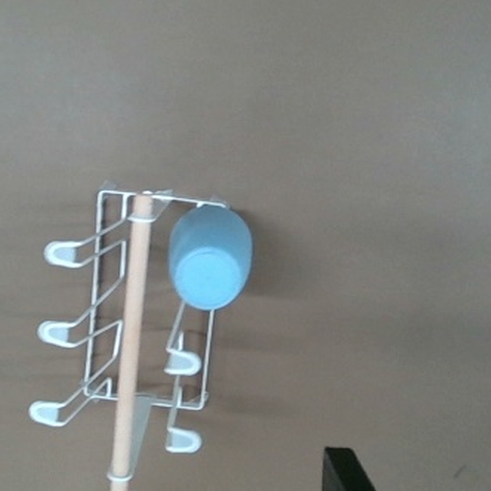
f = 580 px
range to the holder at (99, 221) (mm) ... 605
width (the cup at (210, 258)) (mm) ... 67
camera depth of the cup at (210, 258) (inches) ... 17.4
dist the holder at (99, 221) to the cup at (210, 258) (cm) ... 20.0
